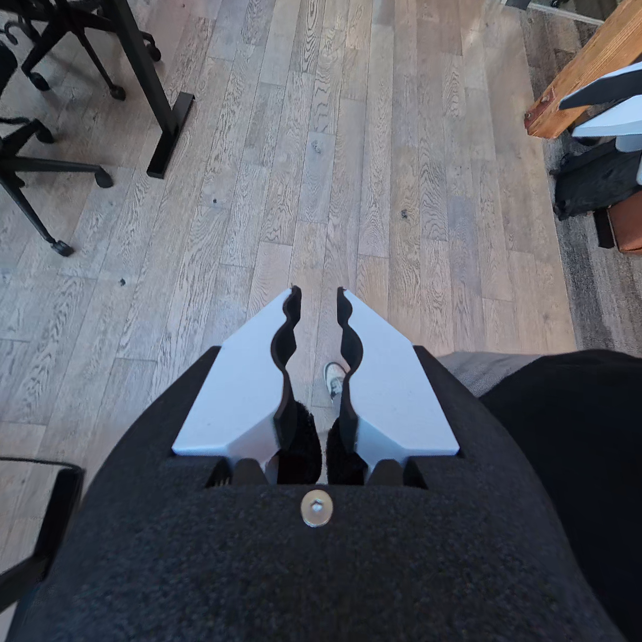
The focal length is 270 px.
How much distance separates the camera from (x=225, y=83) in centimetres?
157.3

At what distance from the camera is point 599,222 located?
1.63m

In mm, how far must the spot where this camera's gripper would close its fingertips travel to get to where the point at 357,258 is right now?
1270

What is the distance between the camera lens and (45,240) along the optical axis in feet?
3.68

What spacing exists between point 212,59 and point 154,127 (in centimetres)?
61.0

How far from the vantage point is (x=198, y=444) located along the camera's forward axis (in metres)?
0.06

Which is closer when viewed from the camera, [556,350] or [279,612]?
[279,612]

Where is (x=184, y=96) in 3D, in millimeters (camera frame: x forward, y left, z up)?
(1476, 748, 1232)

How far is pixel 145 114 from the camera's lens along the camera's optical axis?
57.08 inches

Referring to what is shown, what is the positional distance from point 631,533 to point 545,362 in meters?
0.17

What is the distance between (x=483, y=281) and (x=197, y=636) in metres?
1.65

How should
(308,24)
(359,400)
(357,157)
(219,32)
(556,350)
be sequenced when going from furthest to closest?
(308,24)
(219,32)
(357,157)
(556,350)
(359,400)

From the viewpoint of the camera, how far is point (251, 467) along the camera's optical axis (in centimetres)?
5.9

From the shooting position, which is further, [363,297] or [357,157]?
[357,157]

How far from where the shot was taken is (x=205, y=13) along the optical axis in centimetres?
170.4

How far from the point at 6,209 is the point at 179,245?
2.544 ft

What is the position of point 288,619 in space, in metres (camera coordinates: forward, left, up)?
(0.038, 0.005, -0.042)

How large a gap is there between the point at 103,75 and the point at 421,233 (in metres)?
1.80

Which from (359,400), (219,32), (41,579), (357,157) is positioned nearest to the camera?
(359,400)

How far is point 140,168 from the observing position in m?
1.36

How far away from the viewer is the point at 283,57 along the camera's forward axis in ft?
5.52

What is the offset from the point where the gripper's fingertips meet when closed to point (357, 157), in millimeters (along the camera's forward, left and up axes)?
(1392, -208, 924)

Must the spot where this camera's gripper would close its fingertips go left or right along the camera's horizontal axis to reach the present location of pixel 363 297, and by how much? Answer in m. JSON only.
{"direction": "right", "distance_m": 0.207}

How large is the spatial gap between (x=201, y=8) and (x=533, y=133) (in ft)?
7.43

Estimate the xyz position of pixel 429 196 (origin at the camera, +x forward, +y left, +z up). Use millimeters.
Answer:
(1526, -613, 708)

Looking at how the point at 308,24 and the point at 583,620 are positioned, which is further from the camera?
the point at 308,24

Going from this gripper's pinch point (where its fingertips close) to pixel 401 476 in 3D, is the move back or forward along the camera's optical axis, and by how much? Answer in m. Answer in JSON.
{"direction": "back", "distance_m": 0.095}
